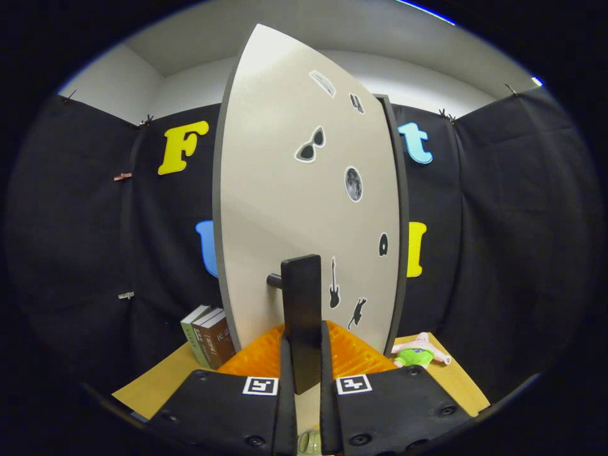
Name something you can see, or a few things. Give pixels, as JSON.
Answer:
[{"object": "wooden tabletop", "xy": [454, 380]}, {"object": "cabinet door", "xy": [302, 209]}, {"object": "small soft toy", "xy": [420, 353]}, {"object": "dark flat bar handle", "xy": [302, 316]}]

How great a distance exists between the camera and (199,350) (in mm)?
133

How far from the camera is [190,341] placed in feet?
0.433

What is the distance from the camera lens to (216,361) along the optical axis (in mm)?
131

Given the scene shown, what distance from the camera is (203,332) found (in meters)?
0.127

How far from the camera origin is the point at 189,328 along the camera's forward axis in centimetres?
13.0
